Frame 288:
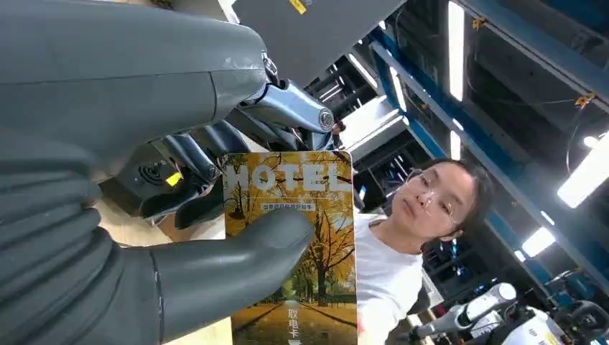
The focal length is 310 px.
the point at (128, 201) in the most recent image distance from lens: 14.9 inches
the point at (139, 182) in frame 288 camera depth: 15.0 inches
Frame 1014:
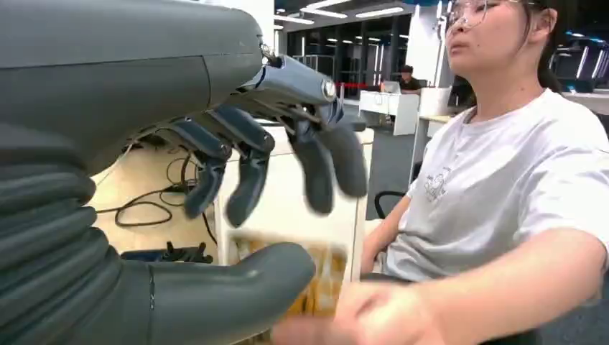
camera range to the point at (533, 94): 23.7 inches
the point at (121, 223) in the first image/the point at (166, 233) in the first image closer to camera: the point at (121, 223) in the first image
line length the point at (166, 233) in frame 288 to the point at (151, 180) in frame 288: 3.6 inches
